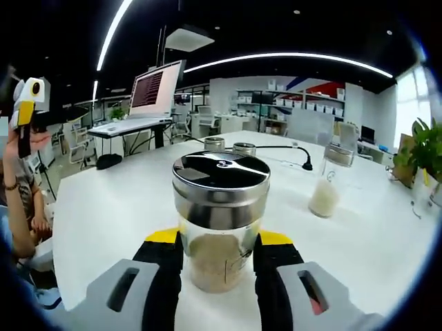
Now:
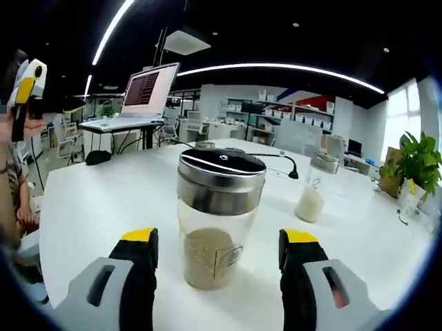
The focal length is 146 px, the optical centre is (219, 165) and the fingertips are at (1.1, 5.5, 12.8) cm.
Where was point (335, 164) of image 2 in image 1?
[350, 157]
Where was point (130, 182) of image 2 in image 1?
[141, 184]
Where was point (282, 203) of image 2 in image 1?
[295, 198]
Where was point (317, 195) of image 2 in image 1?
[331, 189]
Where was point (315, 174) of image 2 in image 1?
[330, 166]
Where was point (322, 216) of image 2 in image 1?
[337, 210]
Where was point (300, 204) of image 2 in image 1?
[314, 199]
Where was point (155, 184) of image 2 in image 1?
[166, 185]
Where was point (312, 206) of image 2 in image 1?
[326, 201]
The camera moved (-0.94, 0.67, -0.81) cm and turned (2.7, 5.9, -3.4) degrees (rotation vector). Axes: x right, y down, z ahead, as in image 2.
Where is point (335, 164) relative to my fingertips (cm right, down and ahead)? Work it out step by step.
Same point in image 1: (350, 157)
Lens distortion: too large to triangulate
Estimated depth ≈ 18.3 cm
Right of the camera ≈ 19.0 cm
Down from the camera ≈ -0.1 cm
Offset = (right, down, depth) - fingertips = (19.0, -0.1, 18.3) - (1.1, 5.5, 12.8) = (17.9, -5.6, 5.5) cm
Between the fingers? no
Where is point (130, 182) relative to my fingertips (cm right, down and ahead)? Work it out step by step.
Same point in image 1: (141, 184)
Lens distortion: too large to triangulate
Estimated depth ≈ 28.1 cm
Right of the camera ≈ -19.8 cm
Down from the camera ≈ 3.8 cm
Offset = (right, down, depth) - fingertips = (-19.8, 3.8, 28.1) - (1.1, 5.5, 12.8) = (-20.9, -1.7, 15.3) cm
Between the fingers? no
